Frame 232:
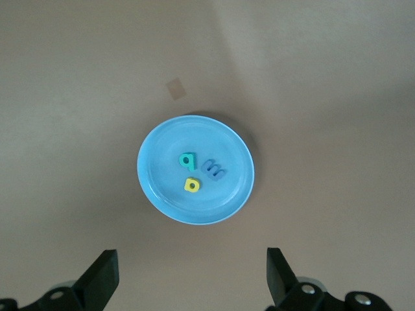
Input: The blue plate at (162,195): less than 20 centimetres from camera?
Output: No.
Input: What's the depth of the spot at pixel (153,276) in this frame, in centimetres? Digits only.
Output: 54
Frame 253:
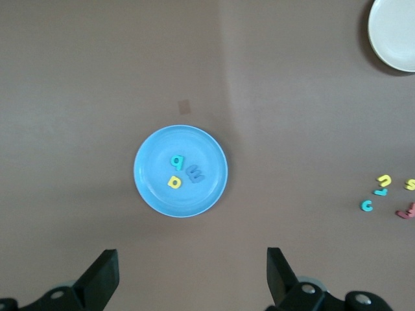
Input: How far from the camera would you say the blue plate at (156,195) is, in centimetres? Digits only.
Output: 55
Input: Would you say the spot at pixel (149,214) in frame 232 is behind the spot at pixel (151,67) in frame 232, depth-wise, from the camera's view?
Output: Yes.
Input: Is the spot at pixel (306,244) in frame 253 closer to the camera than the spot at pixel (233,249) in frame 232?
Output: No.
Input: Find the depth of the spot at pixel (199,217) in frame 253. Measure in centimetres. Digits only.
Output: 56
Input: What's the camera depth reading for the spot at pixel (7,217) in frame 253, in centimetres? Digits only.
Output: 56
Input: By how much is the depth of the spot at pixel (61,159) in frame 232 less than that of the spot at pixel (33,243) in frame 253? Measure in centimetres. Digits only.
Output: 10
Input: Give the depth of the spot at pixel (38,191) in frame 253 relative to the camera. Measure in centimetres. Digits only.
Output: 56
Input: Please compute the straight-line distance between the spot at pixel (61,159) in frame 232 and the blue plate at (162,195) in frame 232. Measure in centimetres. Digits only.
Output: 20
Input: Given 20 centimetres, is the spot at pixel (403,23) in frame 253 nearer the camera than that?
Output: No.
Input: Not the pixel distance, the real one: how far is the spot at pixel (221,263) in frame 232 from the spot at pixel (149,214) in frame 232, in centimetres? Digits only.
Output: 18
